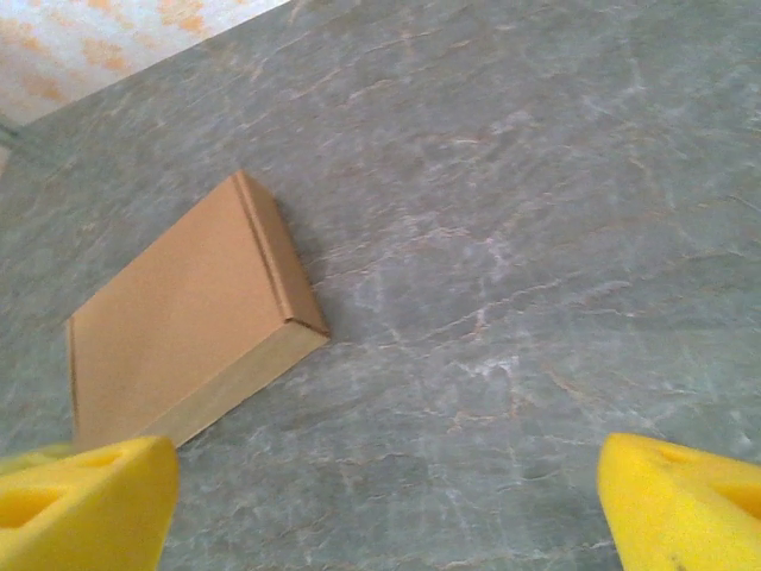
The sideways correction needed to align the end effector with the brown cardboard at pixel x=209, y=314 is 0.12 m left.
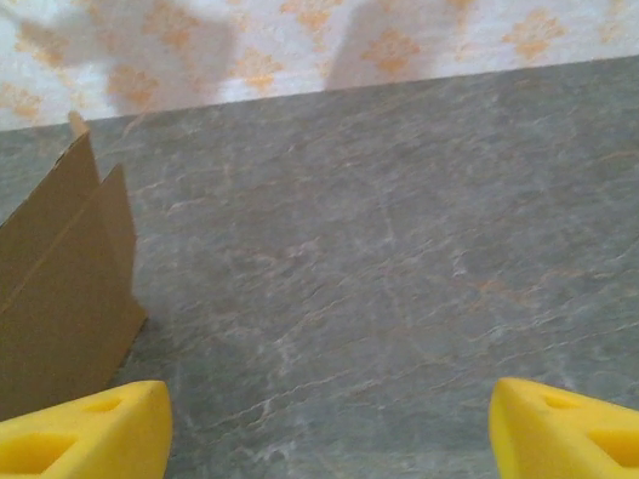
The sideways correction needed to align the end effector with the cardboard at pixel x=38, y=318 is 0.15 m left.
